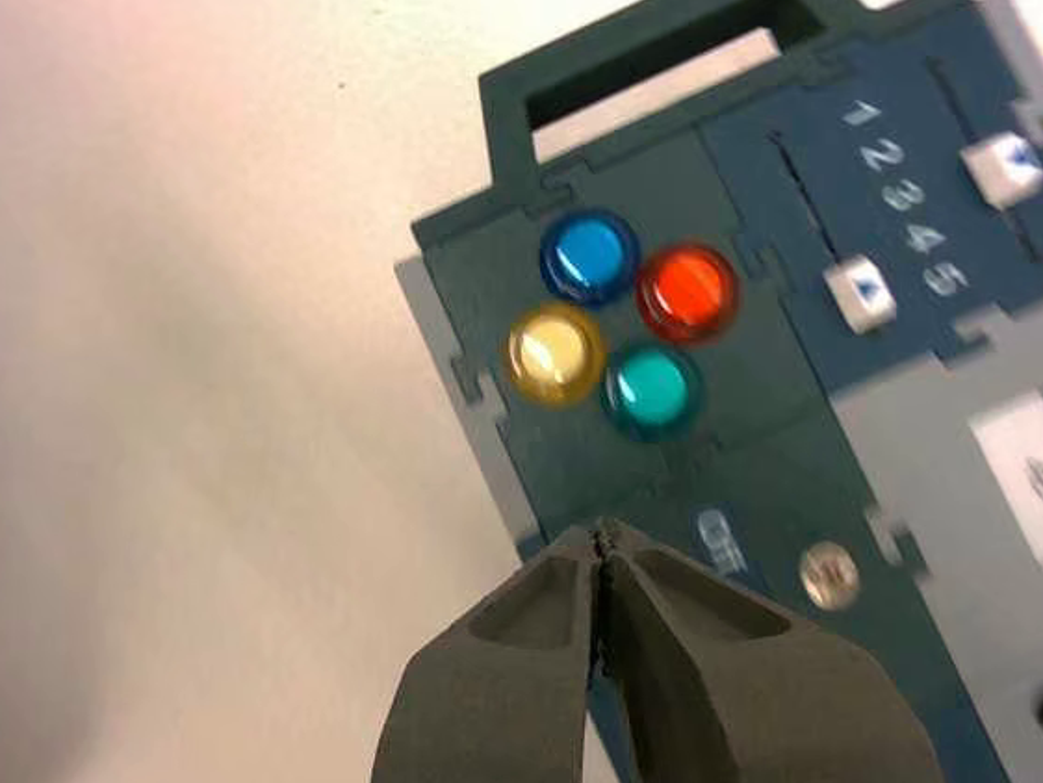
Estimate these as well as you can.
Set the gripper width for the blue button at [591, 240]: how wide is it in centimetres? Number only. 3.0
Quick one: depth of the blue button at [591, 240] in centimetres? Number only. 24.9
